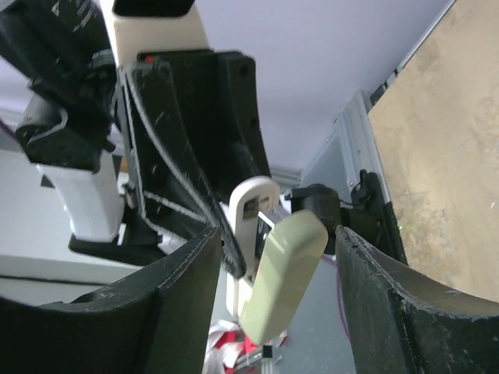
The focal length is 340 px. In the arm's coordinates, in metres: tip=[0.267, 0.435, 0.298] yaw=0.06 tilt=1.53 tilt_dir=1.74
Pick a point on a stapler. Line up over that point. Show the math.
Stapler: at (285, 265)
Where the gripper would land: (292, 254)
Error right in the picture ≈ -0.010 m
Error up in the picture ≈ -0.001 m
Picture right, in the arm's axes = (cos(yaw), sin(yaw)) = (cos(0.06), sin(0.06)) = (0.998, 0.060)
Picture up, in the arm's axes = (-sin(yaw), cos(yaw)) = (-0.060, 0.998)
Move = error right * picture right + error up * picture up = -0.010 * (0.998, 0.060) + (-0.001) * (-0.060, 0.998) = (-0.010, -0.002) m
New position = tip + move = (0.267, 0.435) + (-0.010, -0.002) = (0.257, 0.433) m
Length of the move = sqrt((-0.010)^2 + (-0.002)^2) = 0.010 m
Lined up already (within 0.02 m)? 0.010 < 0.02, so yes
